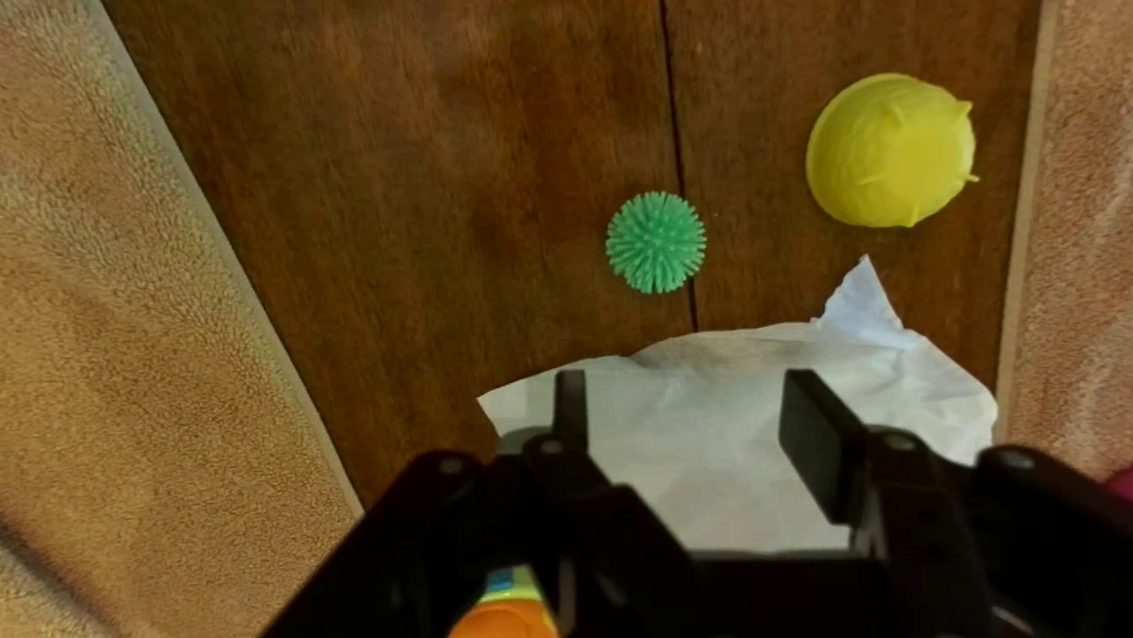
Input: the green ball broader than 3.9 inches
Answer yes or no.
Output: no
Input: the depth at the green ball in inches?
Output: 11
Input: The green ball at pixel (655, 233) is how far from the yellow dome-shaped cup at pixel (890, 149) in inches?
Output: 4
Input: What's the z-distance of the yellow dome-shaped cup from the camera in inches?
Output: 9
